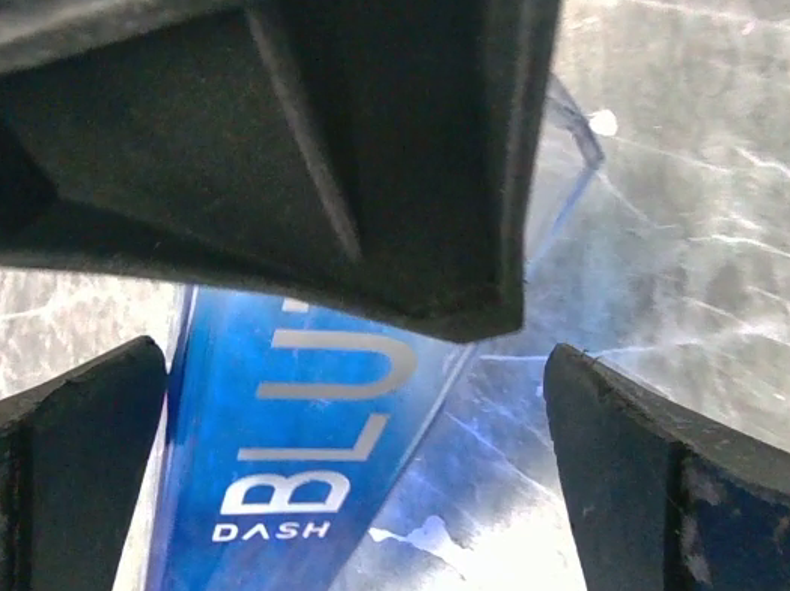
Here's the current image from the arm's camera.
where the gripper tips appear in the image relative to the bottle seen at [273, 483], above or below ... above
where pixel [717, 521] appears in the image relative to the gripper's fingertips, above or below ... below
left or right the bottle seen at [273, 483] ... left
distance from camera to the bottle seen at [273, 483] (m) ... 0.14
